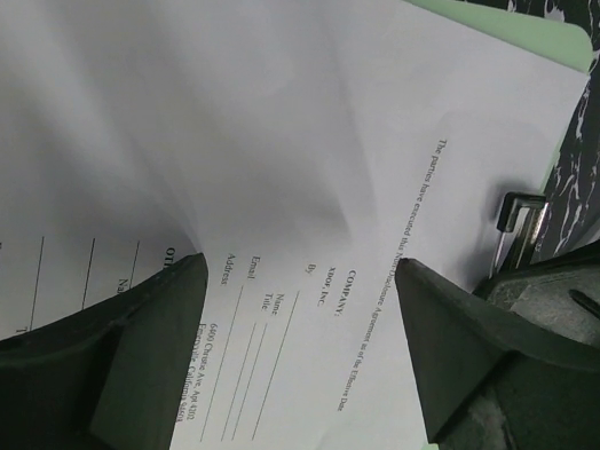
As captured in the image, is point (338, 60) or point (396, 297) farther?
point (396, 297)

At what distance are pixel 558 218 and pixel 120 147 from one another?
1.234ft

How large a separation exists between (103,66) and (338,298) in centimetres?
12.1

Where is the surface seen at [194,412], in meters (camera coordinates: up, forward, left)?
(-0.074, 0.177, 0.041)

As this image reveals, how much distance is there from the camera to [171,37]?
12.0cm

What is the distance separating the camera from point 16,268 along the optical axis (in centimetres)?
12.3

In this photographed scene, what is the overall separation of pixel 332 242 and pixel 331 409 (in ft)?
0.288

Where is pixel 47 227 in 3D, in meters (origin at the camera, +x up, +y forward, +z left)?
(-0.001, 0.123, 0.070)

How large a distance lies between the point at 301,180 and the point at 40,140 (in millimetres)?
79

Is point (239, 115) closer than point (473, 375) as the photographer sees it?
No

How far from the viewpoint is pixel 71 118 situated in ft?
0.381

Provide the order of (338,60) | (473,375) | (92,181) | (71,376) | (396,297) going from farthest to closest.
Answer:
(396,297)
(338,60)
(92,181)
(473,375)
(71,376)

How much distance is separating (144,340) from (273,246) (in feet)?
0.236

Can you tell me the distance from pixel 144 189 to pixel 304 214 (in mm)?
56

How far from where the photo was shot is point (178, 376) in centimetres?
12.6

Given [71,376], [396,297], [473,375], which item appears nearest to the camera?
[71,376]

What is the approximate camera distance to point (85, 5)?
108 millimetres

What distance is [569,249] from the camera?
1.426ft

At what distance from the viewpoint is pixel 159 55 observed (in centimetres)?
12.0

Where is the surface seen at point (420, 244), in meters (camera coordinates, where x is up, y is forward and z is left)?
(-0.008, 0.181, -0.049)

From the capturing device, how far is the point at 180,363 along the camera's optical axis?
0.128 metres

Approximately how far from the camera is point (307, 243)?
0.168 metres

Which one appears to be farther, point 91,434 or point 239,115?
point 239,115
